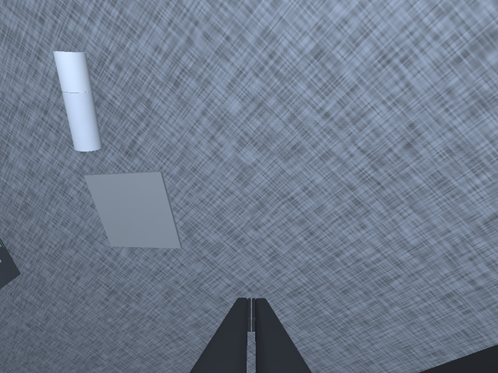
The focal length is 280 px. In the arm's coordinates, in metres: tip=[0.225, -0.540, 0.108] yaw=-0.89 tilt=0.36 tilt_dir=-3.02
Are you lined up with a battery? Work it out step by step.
Battery: at (78, 99)
Going straight down, the gripper lands at: (272, 224)
Error right in the image ≈ -0.131 m
Error up in the image ≈ 0.089 m
Image right, in the arm's axes = (cos(yaw), sin(yaw)) = (cos(-0.89), sin(-0.89)) = (0.629, -0.777)
Image up, in the arm's axes = (-sin(yaw), cos(yaw)) = (0.777, 0.629)
Move = error right × image right + error up × image up = -0.131 × (0.629, -0.777) + 0.089 × (0.777, 0.629) = (-0.013, 0.158) m
Goal = tip + move = (0.225, -0.540) + (-0.013, 0.158) = (0.212, -0.382) m
Length of the move = √((-0.013)² + 0.158²) = 0.159 m
Lined up (within 0.02 m)? 0.159 ≥ 0.02, so no
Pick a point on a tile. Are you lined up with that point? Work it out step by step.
Tile: at (135, 209)
Going straight down, the gripper lands at: (272, 224)
Error right in the image ≈ -0.114 m
Error up in the image ≈ 0.000 m
Image right, in the arm's axes = (cos(yaw), sin(yaw)) = (cos(-0.89), sin(-0.89)) = (0.629, -0.777)
Image up, in the arm's axes = (-sin(yaw), cos(yaw)) = (0.777, 0.629)
Move = error right × image right + error up × image up = -0.114 × (0.629, -0.777) + 0.000 × (0.777, 0.629) = (-0.072, 0.089) m
Goal = tip + move = (0.225, -0.540) + (-0.072, 0.089) = (0.153, -0.451) m
Length of the move = √((-0.072)² + 0.089²) = 0.114 m
Lined up (within 0.02 m)? 0.114 ≥ 0.02, so no
